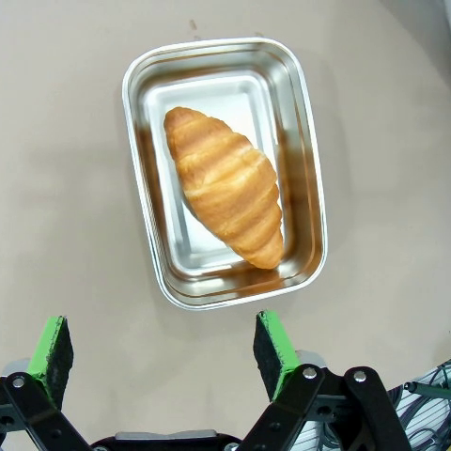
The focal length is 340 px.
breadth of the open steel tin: 14 centimetres
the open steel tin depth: 25 centimetres
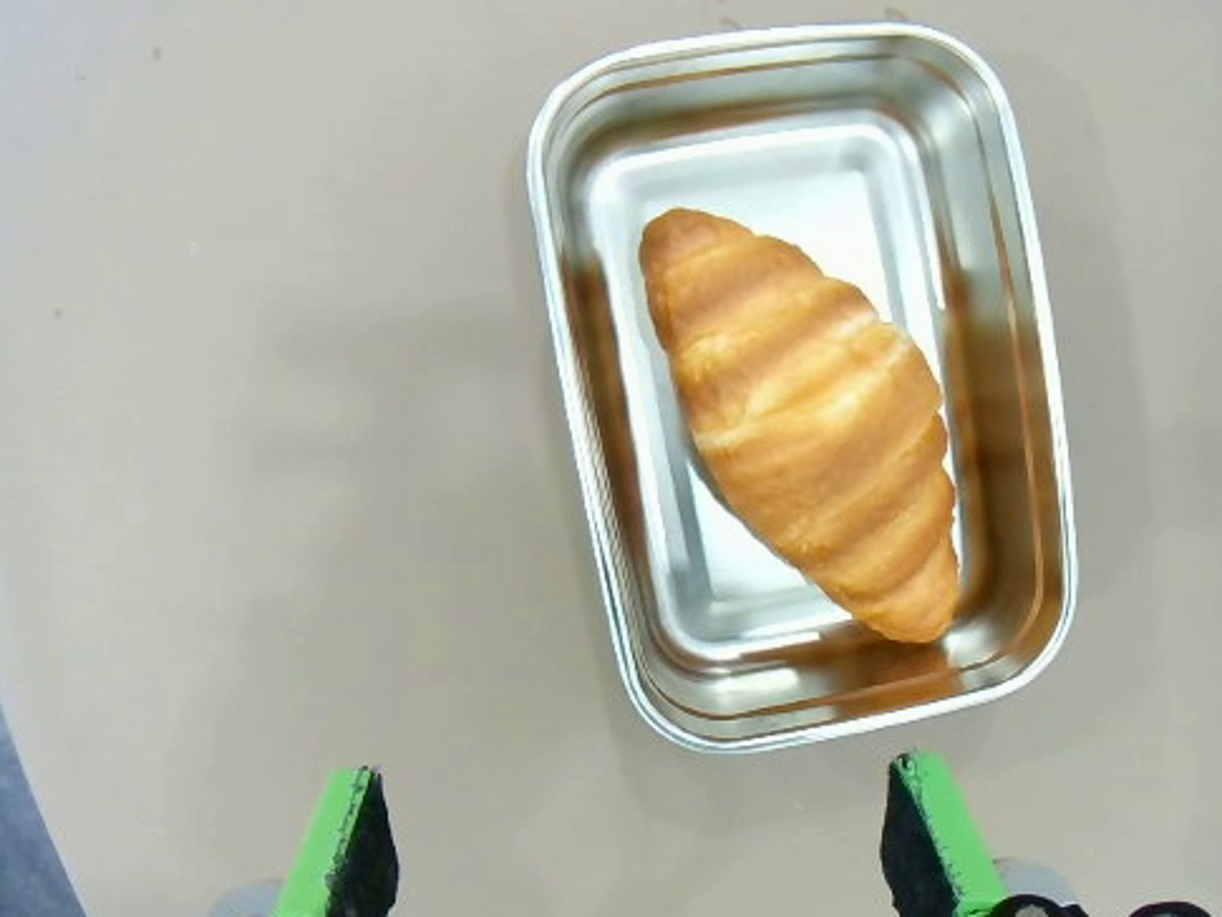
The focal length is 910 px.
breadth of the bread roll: 7 centimetres
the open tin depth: 25 centimetres
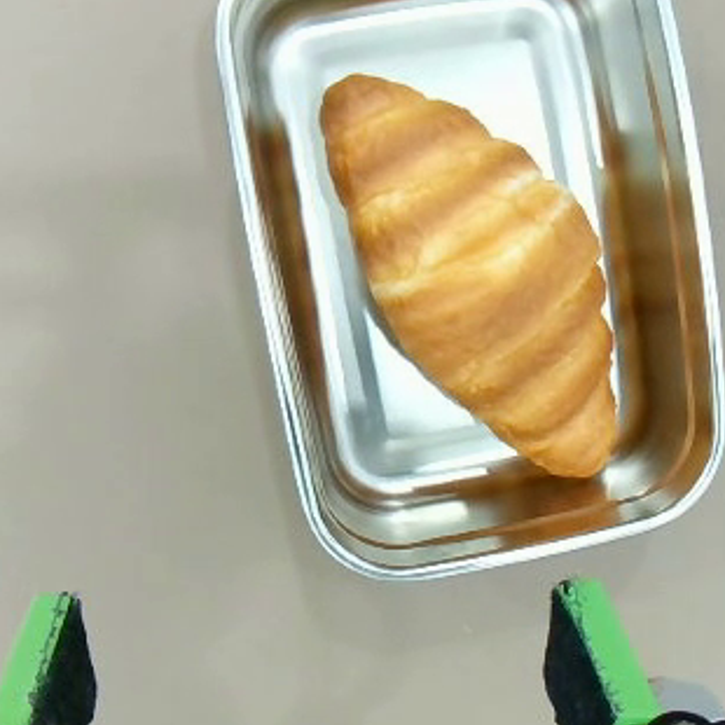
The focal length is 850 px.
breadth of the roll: 7 centimetres
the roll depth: 25 centimetres
